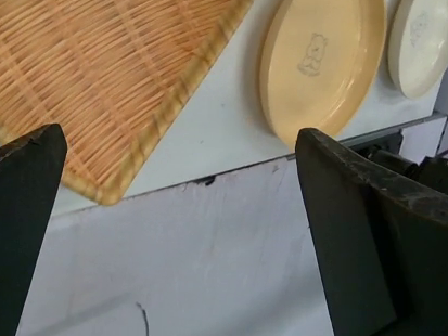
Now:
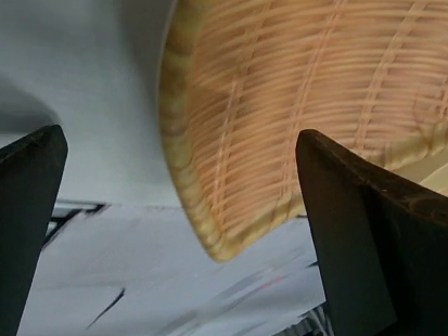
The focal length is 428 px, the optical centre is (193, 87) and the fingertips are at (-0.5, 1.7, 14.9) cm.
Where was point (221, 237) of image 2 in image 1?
[99, 188]
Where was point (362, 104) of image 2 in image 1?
[143, 61]
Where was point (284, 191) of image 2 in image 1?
[131, 140]
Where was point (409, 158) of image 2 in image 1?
[200, 76]
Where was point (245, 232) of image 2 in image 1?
[118, 179]
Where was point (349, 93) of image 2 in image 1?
[127, 60]
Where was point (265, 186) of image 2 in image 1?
[114, 144]
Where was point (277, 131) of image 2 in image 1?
[93, 107]
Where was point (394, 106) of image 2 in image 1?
[165, 51]
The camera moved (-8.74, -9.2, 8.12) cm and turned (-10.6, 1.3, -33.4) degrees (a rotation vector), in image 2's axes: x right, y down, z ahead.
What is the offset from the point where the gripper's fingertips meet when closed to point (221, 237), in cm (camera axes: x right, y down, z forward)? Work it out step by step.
Match in image 1: (99, 188)
Lens distortion: small
With the camera's turn undone = (99, 188) rotated by (10.6, -1.3, 33.4) degrees = (73, 42)
Disparity in y = 42 - 237 = -195 px
Pixels from centre = 42 - 87 = -45 px
Depth = (focal length * move down - pixels from centre * move ahead) / disparity = (428 * (-9.2) - (-45) * 8.12) / (-195) = (-3937.6 - (-365.4)) / (-195) = -3572.2 / (-195) = 18.3 cm
Right of the camera = (x - centre x) * depth / focal length = (221 - 193) * 18.3 / 428 = 1.2 cm
Down from the camera = (y - centre y) * depth / focal length = (237 - 87) * 18.3 / 428 = 6.4 cm
From the fingertips = (right, down, depth) - fingertips = (1.2, 6.4, 18.3) - (-0.5, 1.7, 14.9) = (1.7, 4.7, 3.4) cm
Would the fingertips close on that exact spot? no
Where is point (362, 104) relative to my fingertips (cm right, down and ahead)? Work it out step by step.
Match in image 1: (143, 61)
Lens distortion: small
With the camera's turn undone = (143, 61) rotated by (10.6, -1.3, 33.4) degrees = (178, -43)
Disparity in x = 178 - 362 = -184 px
Pixels from centre = 178 - 193 = -15 px
Depth = (focal length * move right - pixels from centre * move ahead) / disparity = (428 * (-8.74) - (-15) * 8.12) / (-184) = (-3740.72 - (-121.8)) / (-184) = -3618.92 / (-184) = 19.7 cm
Right of the camera = (x - centre x) * depth / focal length = (362 - 193) * 19.7 / 428 = 7.8 cm
Down from the camera = (y - centre y) * depth / focal length = (104 - 87) * 19.7 / 428 = 0.8 cm
From the fingertips = (right, down, depth) - fingertips = (7.8, 0.8, 19.7) - (-0.5, 1.7, 14.9) = (8.3, -0.9, 4.8) cm
Would the fingertips close on that exact spot? no
